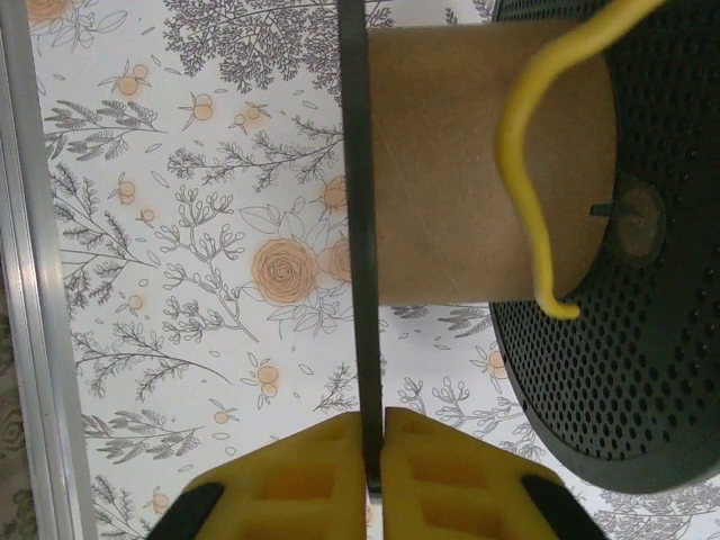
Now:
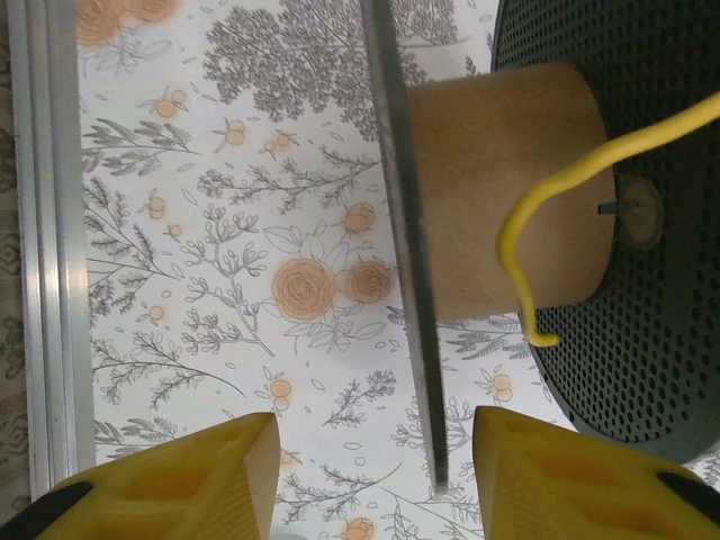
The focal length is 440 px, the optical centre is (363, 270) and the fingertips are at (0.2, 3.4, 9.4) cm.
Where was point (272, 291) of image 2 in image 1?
[252, 275]
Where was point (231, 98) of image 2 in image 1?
[195, 70]
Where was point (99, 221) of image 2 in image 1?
[69, 209]
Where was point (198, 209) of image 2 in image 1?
[170, 192]
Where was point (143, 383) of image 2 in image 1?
[127, 374]
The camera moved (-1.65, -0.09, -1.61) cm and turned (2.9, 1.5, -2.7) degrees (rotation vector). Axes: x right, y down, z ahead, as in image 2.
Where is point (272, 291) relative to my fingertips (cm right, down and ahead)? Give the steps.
In image 1: (252, 275)
Lens distortion: small
Without the rotation = (252, 275) rotated by (-2.9, -1.5, 2.7) degrees = (239, 292)
Parallax in x = 239 - 272 = -33 px
Pixels from centre = 239 - 363 = -124 px
Depth = (focal length × move right - pixels from centre × move ahead) / parallax = (440 × (-1.65) - (-124) × (-1.61)) / (-33) = (-726 - 199.64) / (-33) = -925.64 / (-33) = 28.0 cm
Right of the camera = (x - centre x) × depth / focal length = (272 - 363) × 28.0 / 440 = -5.8 cm
Down from the camera = (y - centre y) × depth / focal length = (291 - 270) × 28.0 / 440 = 1.3 cm
From the fingertips = (right, down, depth) - fingertips = (-5.8, 1.3, 28.0) - (0.2, 3.4, 9.4) = (-6.0, -2.1, 18.6) cm
Is that point where the fingertips would close? no
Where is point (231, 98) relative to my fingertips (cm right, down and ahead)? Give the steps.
In image 1: (195, 70)
Lens distortion: small
Without the rotation = (195, 70) rotated by (-2.9, -1.5, 2.7) degrees = (195, 87)
Parallax in x = 195 - 231 = -36 px
Pixels from centre = 195 - 363 = -168 px
Depth = (focal length × move right - pixels from centre × move ahead) / parallax = (440 × (-1.65) - (-168) × (-1.61)) / (-36) = (-726 - 270.48) / (-36) = -996.48 / (-36) = 27.7 cm
Right of the camera = (x - centre x) × depth / focal length = (231 - 363) × 27.7 / 440 = -8.3 cm
Down from the camera = (y - centre y) × depth / focal length = (98 - 270) × 27.7 / 440 = -10.8 cm
From the fingertips = (right, down, depth) - fingertips = (-8.3, -10.8, 27.7) - (0.2, 3.4, 9.4) = (-8.5, -14.2, 18.3) cm
Is that point where the fingertips would close? no
